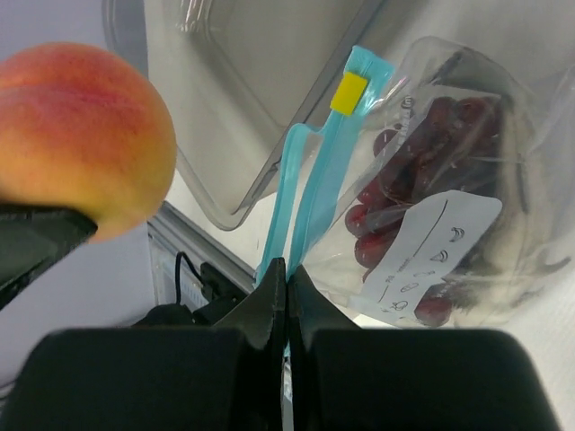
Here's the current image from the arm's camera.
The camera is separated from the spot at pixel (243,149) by 16.1 inches.
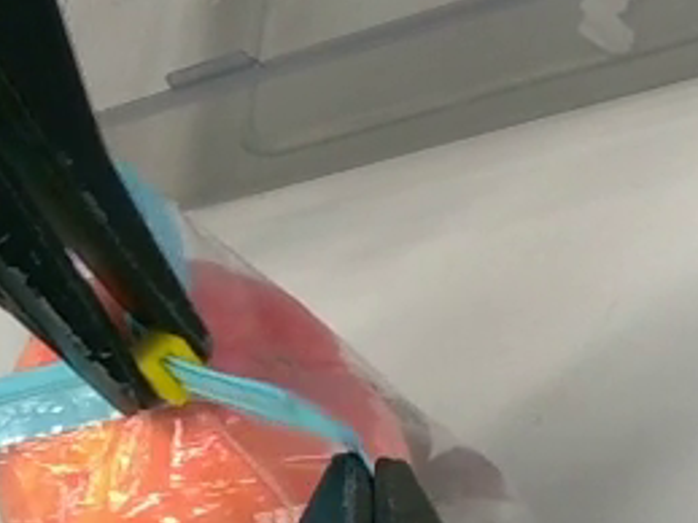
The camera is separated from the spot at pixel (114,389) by 6.7 inches.
